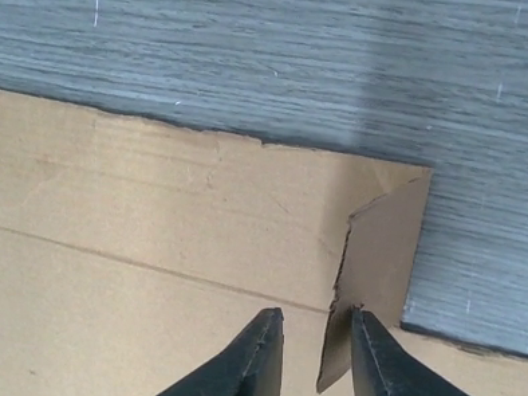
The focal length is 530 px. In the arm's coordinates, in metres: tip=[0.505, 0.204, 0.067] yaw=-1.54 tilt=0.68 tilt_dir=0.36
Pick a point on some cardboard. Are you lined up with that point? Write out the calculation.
Cardboard: pixel (87, 250)
Where the gripper would land if it went straight down: (346, 273)
Error right in the image ≈ -0.111 m
Error up in the image ≈ 0.002 m
Image right, in the arm's axes = (cos(yaw), sin(yaw)) = (cos(-1.54), sin(-1.54)) = (0.031, -1.000)
Image up, in the arm's axes = (-sin(yaw), cos(yaw)) = (1.000, 0.031)
Move = error right × image right + error up × image up = -0.111 × (0.031, -1.000) + 0.002 × (1.000, 0.031) = (-0.001, 0.111) m
New position = tip + move = (0.505, 0.204) + (-0.001, 0.111) = (0.504, 0.315) m
Distance to move = √((-0.001)² + 0.111²) = 0.111 m
Lined up (within 0.02 m)? 0.111 ≥ 0.02, so no
